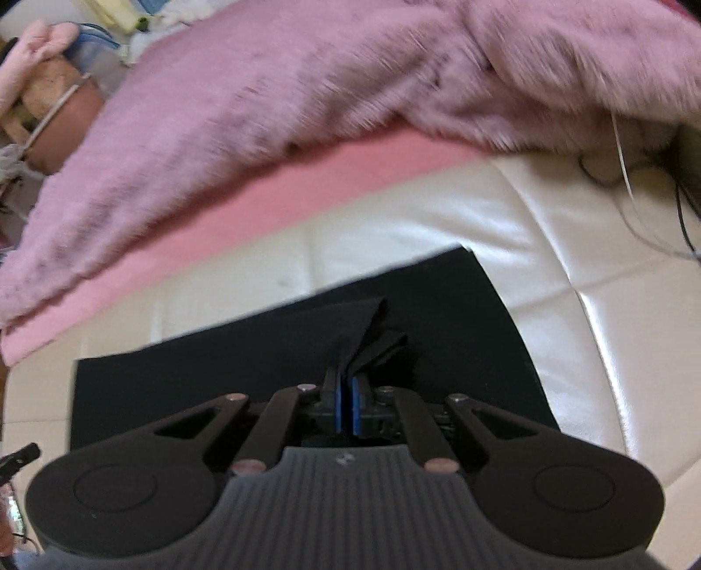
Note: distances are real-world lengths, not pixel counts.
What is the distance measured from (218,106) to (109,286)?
313 millimetres

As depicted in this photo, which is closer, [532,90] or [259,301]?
[532,90]

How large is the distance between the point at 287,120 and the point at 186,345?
24.9 centimetres

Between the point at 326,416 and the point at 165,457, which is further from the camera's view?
the point at 326,416

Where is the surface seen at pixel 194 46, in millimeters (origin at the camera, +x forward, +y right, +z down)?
(840, -551, -902)

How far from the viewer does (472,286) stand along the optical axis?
20.9 centimetres

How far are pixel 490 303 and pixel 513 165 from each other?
0.167 metres

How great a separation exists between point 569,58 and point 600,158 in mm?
140

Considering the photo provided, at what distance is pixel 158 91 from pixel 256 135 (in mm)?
623

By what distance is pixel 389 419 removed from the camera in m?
0.090

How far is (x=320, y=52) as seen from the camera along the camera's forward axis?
0.964 feet

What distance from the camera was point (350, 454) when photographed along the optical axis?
6.1 centimetres

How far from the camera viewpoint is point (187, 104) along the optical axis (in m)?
0.458

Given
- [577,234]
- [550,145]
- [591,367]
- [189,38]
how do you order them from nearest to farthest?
[591,367], [577,234], [550,145], [189,38]

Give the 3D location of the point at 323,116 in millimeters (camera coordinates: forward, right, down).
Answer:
(314, -25, -190)

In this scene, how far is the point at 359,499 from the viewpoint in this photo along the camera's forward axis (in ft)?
0.157

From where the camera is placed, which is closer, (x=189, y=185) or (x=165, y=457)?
(x=165, y=457)

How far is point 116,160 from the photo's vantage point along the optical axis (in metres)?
0.400

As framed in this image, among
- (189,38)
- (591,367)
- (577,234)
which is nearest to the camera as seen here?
(591,367)

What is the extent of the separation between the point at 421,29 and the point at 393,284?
0.867ft

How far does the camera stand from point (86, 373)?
28.0cm

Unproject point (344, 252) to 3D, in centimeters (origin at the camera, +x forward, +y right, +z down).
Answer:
(29.4, -0.2, -3.9)

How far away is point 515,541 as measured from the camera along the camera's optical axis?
0.034m
